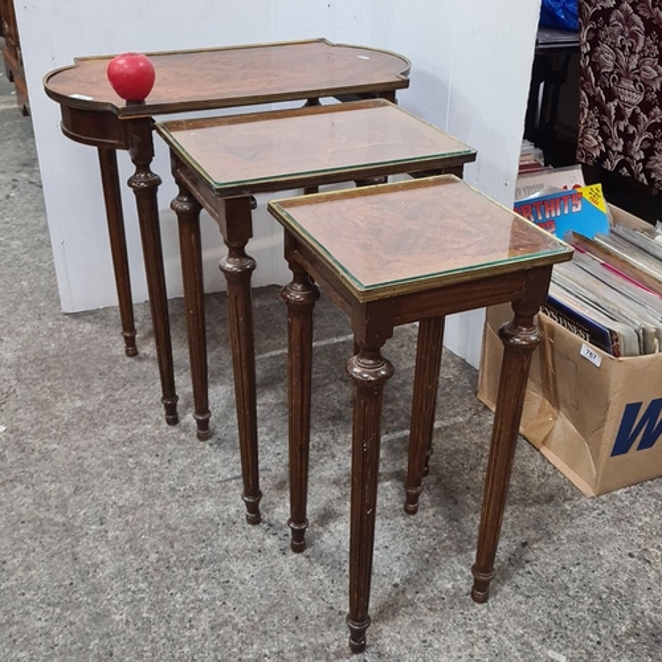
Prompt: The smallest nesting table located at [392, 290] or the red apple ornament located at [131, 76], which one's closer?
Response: the smallest nesting table

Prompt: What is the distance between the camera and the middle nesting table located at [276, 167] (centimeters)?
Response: about 161.3 centimeters

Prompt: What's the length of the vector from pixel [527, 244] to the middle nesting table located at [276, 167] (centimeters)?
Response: about 34.6 centimeters

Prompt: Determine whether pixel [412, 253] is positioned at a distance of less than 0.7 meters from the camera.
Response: no

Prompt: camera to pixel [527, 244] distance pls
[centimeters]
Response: about 148.1 centimeters

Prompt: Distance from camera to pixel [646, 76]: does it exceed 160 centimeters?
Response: yes

